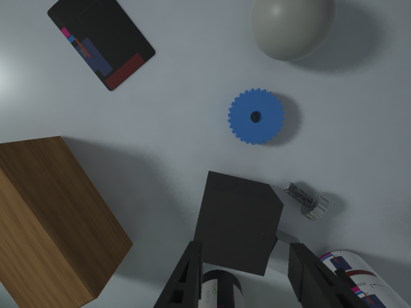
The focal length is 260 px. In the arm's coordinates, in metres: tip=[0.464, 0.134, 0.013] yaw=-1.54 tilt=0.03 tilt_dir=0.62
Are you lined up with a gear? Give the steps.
Gear: at (265, 116)
Spot straight below the gripper: (234, 197)
Gap right in the image ≈ 0.026 m
Gap up in the image ≈ 0.056 m
Image right, in the arm's axes = (cos(yaw), sin(yaw)) = (cos(-1.54), sin(-1.54)) = (0.031, -1.000)
Image up, in the arm's axes = (-sin(yaw), cos(yaw)) = (1.000, 0.031)
Move = gap right * image right + gap up * image up = 0.026 * (0.031, -1.000) + 0.056 * (1.000, 0.031) = (0.057, -0.024) m
Target = tip + move = (0.464, 0.134) + (0.057, -0.024) = (0.521, 0.110) m
Length of the move = sqrt(0.057^2 + (-0.024)^2) = 0.062 m
Lined up (within 0.02 m)? 0.062 >= 0.02, so no
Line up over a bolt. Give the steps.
Bolt: at (310, 204)
Spot straight below the gripper: (234, 197)
Gap right in the image ≈ 0.067 m
Gap up in the image ≈ -0.016 m
Image right, in the arm's axes = (cos(yaw), sin(yaw)) = (cos(-1.54), sin(-1.54)) = (0.031, -1.000)
Image up, in the arm's axes = (-sin(yaw), cos(yaw)) = (1.000, 0.031)
Move = gap right * image right + gap up * image up = 0.067 * (0.031, -1.000) + (-0.016) * (1.000, 0.031) = (-0.014, -0.067) m
Target = tip + move = (0.464, 0.134) + (-0.014, -0.067) = (0.450, 0.067) m
Length of the move = sqrt((-0.014)^2 + (-0.067)^2) = 0.068 m
Lined up to begin with (within 0.02 m)? 0.068 >= 0.02, so no
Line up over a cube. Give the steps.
Cube: at (237, 222)
Spot straight below the gripper: (234, 197)
Gap right in the image ≈ 0.002 m
Gap up in the image ≈ -0.018 m
Image right, in the arm's axes = (cos(yaw), sin(yaw)) = (cos(-1.54), sin(-1.54)) = (0.031, -1.000)
Image up, in the arm's axes = (-sin(yaw), cos(yaw)) = (1.000, 0.031)
Move = gap right * image right + gap up * image up = 0.002 * (0.031, -1.000) + (-0.018) * (1.000, 0.031) = (-0.018, -0.003) m
Target = tip + move = (0.464, 0.134) + (-0.018, -0.003) = (0.446, 0.131) m
Length of the move = sqrt((-0.018)^2 + (-0.003)^2) = 0.018 m
Lined up to begin with (within 0.02 m)? 0.018 < 0.02, so yes
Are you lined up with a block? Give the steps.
Block: at (280, 252)
Spot straight below the gripper: (234, 197)
Gap right in the image ≈ 0.041 m
Gap up in the image ≈ -0.056 m
Image right, in the arm's axes = (cos(yaw), sin(yaw)) = (cos(-1.54), sin(-1.54)) = (0.031, -1.000)
Image up, in the arm's axes = (-sin(yaw), cos(yaw)) = (1.000, 0.031)
Move = gap right * image right + gap up * image up = 0.041 * (0.031, -1.000) + (-0.056) * (1.000, 0.031) = (-0.055, -0.043) m
Target = tip + move = (0.464, 0.134) + (-0.055, -0.043) = (0.409, 0.091) m
Length of the move = sqrt((-0.055)^2 + (-0.043)^2) = 0.070 m
Lined up (within 0.02 m)? 0.070 >= 0.02, so no
